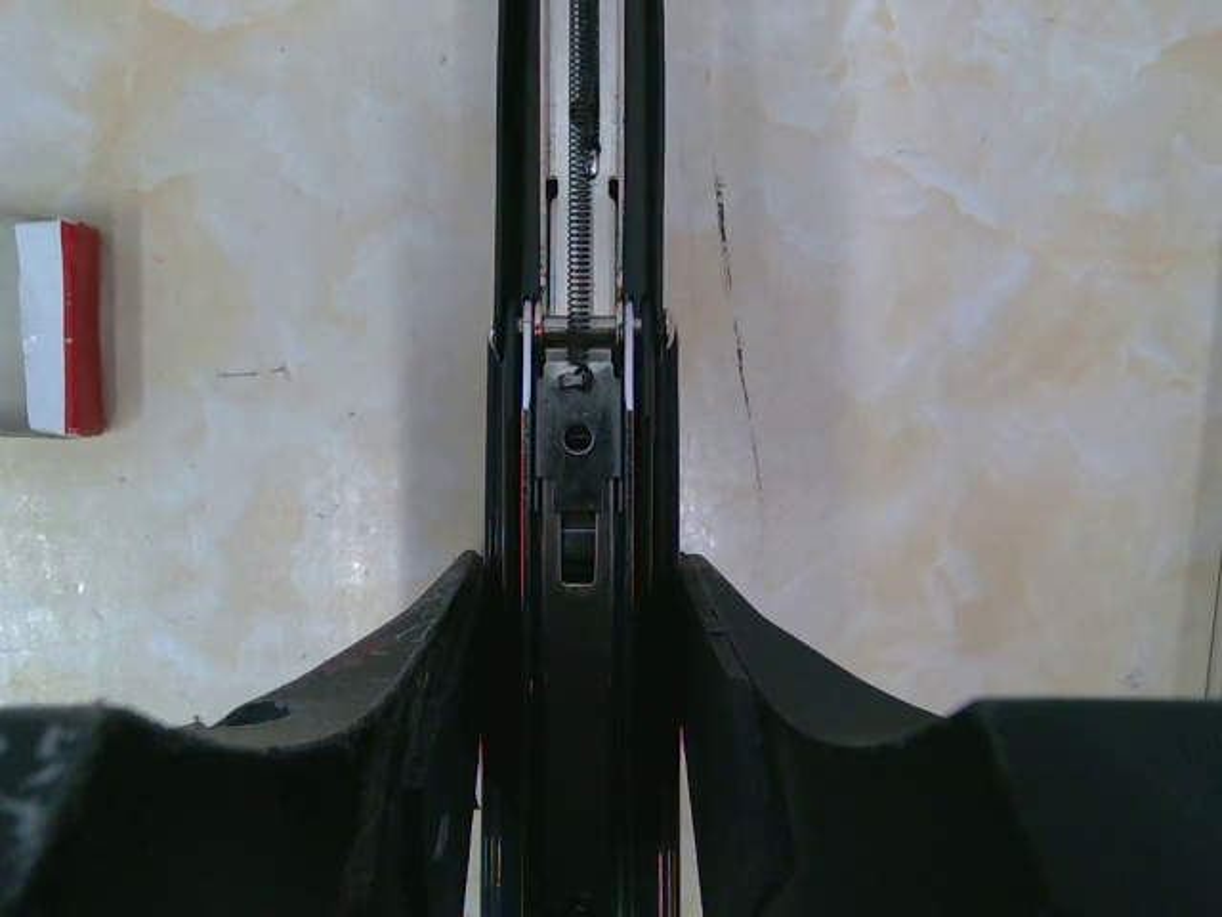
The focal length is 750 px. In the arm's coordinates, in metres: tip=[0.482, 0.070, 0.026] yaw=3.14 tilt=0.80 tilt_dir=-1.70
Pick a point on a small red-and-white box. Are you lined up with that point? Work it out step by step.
Small red-and-white box: pixel (48, 256)
Spot straight below the gripper: (592, 566)
Offset right in the image: about -0.093 m
Offset up in the image: about 0.056 m
Image right, in the arm's axes = (cos(yaw), sin(yaw)) = (cos(3.14), sin(3.14)) = (-1.000, 0.002)
Image up, in the arm's axes = (-sin(yaw), cos(yaw)) = (-0.002, -1.000)
Move = offset right * image right + offset up * image up = -0.093 * (-1.000, 0.002) + 0.056 * (-0.002, -1.000) = (0.093, -0.056) m
New position = tip + move = (0.482, 0.070) + (0.093, -0.056) = (0.575, 0.014) m
Length of the move = sqrt(0.093^2 + (-0.056)^2) = 0.109 m
Lined up (within 0.02 m)? 0.109 >= 0.02, so no
